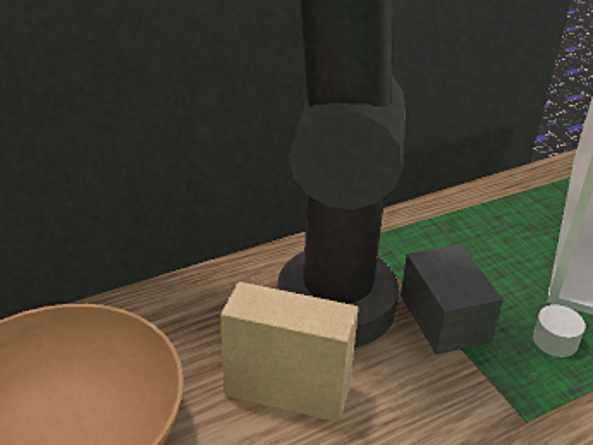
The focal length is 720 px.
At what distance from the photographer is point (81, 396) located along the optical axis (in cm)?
57.2

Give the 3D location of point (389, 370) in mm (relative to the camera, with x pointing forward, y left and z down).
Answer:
(604, -79, 125)

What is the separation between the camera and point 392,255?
2.383ft

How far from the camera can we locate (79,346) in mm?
585

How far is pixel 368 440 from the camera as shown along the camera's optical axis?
1.796 feet

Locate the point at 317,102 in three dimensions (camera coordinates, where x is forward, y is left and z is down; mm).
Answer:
(516, -15, -87)

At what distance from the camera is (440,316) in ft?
1.95

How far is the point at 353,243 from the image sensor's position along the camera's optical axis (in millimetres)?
578

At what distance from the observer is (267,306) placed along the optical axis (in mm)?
533

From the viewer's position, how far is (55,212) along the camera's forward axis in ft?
3.22

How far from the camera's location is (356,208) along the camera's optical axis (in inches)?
21.97

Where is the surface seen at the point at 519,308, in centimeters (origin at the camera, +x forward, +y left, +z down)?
(66.7, -21.2, 8.2)
